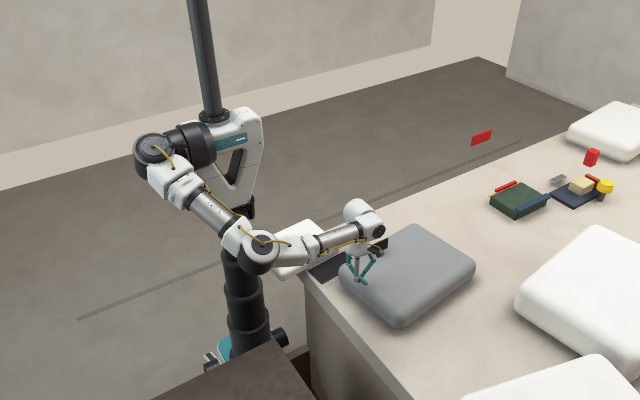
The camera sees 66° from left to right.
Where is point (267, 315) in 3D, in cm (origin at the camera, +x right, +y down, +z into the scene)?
(-20.3, 44.8, 192.5)

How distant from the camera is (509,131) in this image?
4385 mm

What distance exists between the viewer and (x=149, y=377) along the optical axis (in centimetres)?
243.3

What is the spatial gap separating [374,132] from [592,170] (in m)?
2.215

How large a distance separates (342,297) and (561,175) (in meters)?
1.279

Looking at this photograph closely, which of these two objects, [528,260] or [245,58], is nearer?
[528,260]

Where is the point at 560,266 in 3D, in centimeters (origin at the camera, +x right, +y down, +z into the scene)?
(81.3, 22.5, 168.0)

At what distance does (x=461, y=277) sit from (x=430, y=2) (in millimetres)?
4937

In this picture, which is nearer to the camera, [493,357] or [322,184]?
[493,357]

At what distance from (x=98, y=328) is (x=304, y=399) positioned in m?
1.664

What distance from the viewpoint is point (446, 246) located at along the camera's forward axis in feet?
6.053

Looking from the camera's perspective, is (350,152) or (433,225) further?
(350,152)

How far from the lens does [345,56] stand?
5.594m

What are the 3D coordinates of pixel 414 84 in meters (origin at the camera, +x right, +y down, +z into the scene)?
(0.997, -1.218, 5.241)

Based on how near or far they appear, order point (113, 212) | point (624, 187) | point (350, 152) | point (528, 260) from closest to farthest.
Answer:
point (528, 260)
point (624, 187)
point (113, 212)
point (350, 152)

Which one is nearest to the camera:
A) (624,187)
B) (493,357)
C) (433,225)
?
(493,357)

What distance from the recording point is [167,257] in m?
3.130

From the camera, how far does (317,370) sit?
7.017 feet

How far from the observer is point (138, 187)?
12.352 feet

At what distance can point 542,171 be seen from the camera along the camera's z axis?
7.896 feet

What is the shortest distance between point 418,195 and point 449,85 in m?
3.299

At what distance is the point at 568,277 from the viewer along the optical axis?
5.375 ft

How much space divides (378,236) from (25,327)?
2.243 metres
